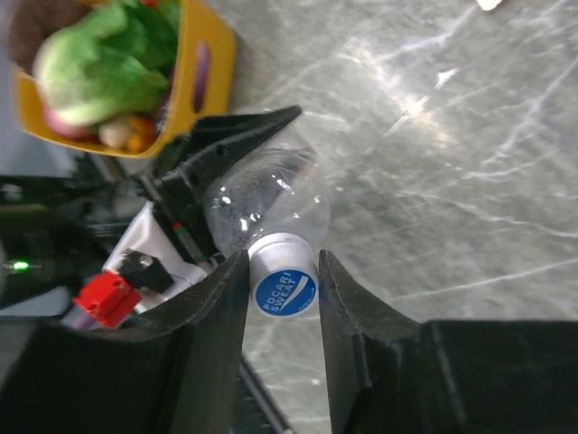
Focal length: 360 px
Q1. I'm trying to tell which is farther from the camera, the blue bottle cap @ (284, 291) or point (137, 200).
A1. Point (137, 200).

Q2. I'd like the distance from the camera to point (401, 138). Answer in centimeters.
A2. About 38.7 cm.

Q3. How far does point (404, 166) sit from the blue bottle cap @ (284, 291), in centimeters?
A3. About 28.5 cm.

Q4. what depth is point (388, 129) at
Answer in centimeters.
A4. About 39.2 cm.

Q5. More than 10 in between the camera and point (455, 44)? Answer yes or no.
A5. Yes.

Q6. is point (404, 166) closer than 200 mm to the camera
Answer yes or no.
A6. No.

